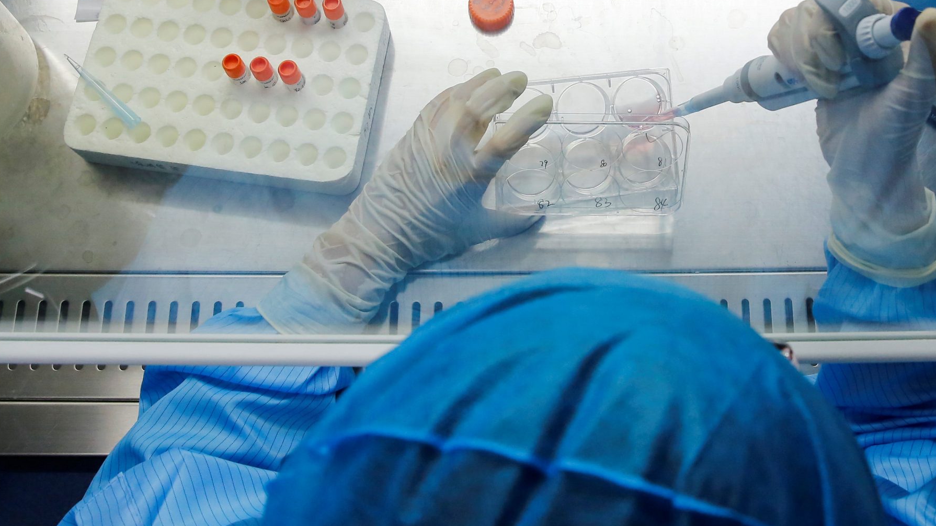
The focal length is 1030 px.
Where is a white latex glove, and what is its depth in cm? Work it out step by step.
Position in the image: (412, 207)
Edge pixels: (284, 332), (540, 94)
Apparent size = sqrt((540 - 284)**2 + (332 - 94)**2) = 350 px
True size ~ 22.4 cm
Distance from the camera = focal length * true size / apparent size = 1030 * 22.4 / 350 = 65.9 cm
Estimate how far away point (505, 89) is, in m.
0.668
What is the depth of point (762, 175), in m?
0.694
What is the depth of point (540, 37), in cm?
71.9
